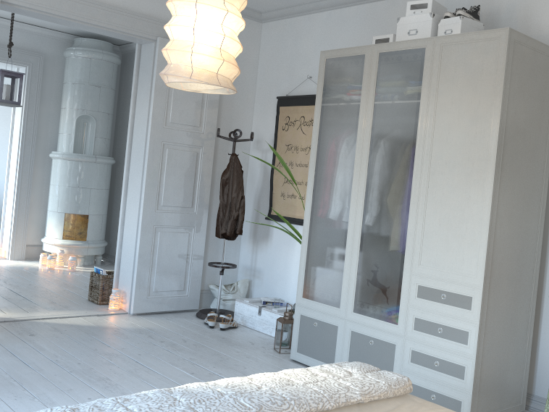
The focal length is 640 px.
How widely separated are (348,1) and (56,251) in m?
4.59

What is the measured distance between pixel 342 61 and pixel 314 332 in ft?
13.0

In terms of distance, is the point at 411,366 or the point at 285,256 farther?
the point at 285,256

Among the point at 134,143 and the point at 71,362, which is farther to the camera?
the point at 134,143

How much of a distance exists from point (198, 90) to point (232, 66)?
0.93 ft

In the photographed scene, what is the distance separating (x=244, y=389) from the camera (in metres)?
1.91

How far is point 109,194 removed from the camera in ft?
26.5

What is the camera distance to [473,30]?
3.85 m

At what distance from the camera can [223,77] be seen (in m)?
2.61

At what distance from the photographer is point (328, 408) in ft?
6.34

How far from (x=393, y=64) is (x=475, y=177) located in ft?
11.6

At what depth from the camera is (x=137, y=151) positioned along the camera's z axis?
5.54 meters

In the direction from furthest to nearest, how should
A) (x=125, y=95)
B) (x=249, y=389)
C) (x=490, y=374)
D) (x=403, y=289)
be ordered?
1. (x=125, y=95)
2. (x=403, y=289)
3. (x=490, y=374)
4. (x=249, y=389)

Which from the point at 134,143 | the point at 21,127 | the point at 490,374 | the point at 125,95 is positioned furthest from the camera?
the point at 125,95

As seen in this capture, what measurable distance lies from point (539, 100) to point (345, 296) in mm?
1687

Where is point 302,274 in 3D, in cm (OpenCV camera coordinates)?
(19, 47, 448)

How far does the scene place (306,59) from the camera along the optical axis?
5.66 metres

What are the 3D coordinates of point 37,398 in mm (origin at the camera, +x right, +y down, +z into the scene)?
(-1223, 993, 3369)

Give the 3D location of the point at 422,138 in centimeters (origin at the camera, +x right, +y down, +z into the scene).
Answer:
(88, -40, 377)

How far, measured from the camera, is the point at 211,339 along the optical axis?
16.1 ft

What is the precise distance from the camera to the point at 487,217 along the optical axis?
11.2 ft

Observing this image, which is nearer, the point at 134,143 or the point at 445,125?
the point at 445,125

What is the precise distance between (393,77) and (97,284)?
139 inches
